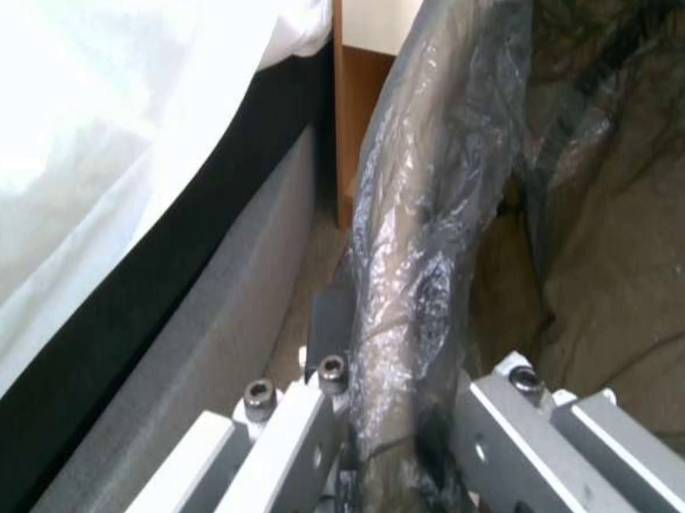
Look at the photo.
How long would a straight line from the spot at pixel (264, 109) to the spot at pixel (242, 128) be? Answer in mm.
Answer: Roughly 46 millimetres.
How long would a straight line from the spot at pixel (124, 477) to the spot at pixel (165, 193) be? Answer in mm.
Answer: Roughly 221 millimetres.
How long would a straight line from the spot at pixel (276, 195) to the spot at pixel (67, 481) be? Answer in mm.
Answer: Roughly 334 millimetres.
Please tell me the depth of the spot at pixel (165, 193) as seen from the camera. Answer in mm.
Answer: The spot at pixel (165, 193) sits about 247 millimetres away.
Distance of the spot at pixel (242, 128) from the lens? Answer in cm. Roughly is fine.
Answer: 44 centimetres.
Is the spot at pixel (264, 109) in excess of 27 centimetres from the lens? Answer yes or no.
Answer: yes
